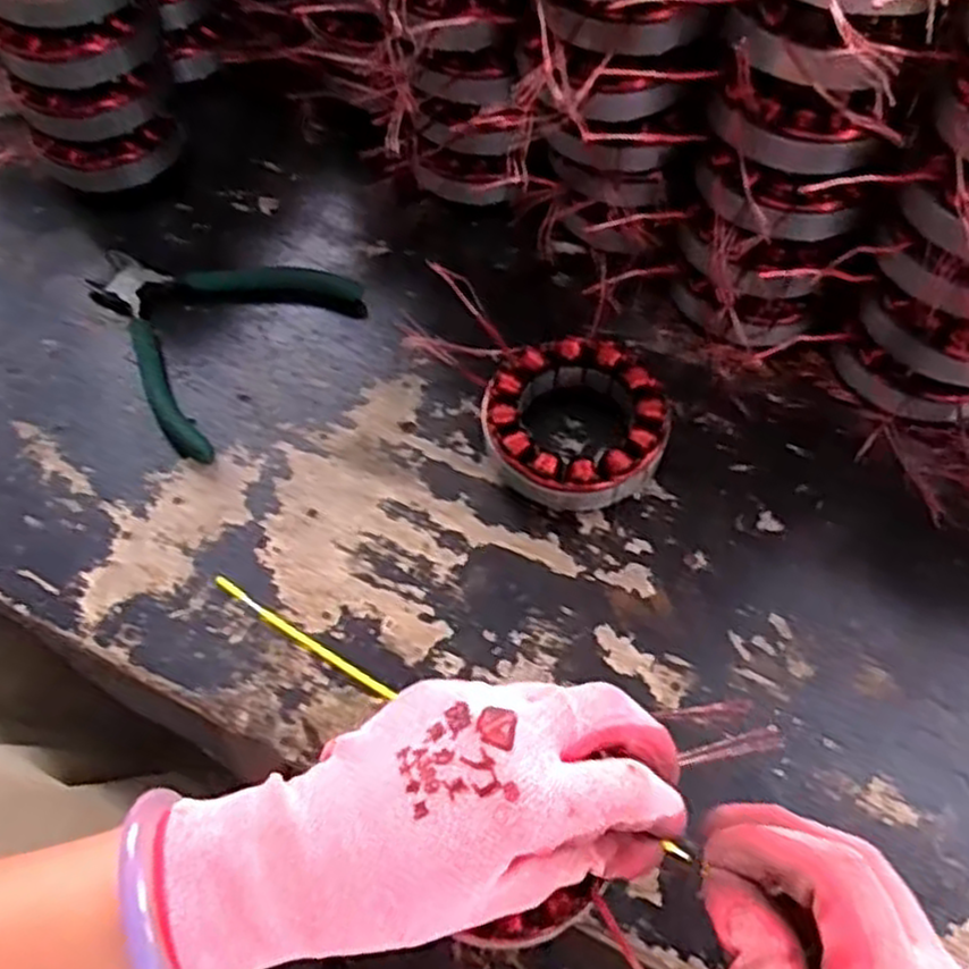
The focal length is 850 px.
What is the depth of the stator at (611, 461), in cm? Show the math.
Edge pixels: (480, 421), (671, 421)
Real size parallel to the image plane ≈ 9.4 cm
Size in the image = 671 - 480 = 191 px
Depth = focal length × real size / size in the image = 850 × 9.4 / 191 = 41.8 cm
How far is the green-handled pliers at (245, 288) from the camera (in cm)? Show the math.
Edge pixels: (89, 295), (363, 295)
Real size parallel to the image plane ≈ 14.8 cm
Size in the image = 363 - 89 = 274 px
Depth = focal length × real size / size in the image = 850 × 14.8 / 274 = 45.9 cm
